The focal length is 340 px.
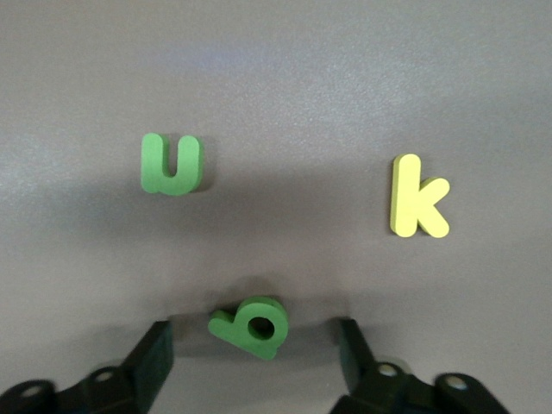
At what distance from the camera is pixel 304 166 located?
0.139 metres

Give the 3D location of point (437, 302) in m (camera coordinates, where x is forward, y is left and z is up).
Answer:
(0.147, -0.071, -0.042)

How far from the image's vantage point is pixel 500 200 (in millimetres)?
139

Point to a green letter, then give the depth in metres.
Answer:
[250,326], 0.146 metres

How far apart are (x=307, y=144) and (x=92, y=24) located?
0.320 feet

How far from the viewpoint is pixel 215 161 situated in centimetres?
13.9

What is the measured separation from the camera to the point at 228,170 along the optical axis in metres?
0.139

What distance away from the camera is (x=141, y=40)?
0.132 m

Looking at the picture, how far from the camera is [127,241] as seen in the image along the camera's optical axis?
5.69 inches

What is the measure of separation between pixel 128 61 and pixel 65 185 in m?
0.058

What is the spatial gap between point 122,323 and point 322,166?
113 millimetres

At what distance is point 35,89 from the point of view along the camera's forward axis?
0.135m

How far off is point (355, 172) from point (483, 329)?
92 mm

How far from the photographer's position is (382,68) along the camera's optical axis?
13.2cm

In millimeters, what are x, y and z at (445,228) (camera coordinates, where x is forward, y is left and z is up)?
(134, -68, -8)
